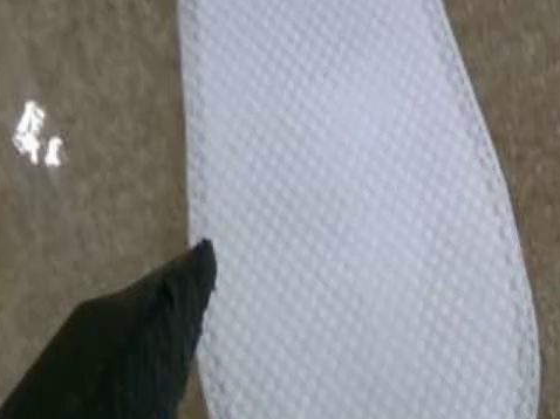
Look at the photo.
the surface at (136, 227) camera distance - 0.222 meters
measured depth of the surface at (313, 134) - 0.214 meters
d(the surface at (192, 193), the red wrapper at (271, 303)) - not in view
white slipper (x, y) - (345, 237)
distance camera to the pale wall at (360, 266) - not in the image
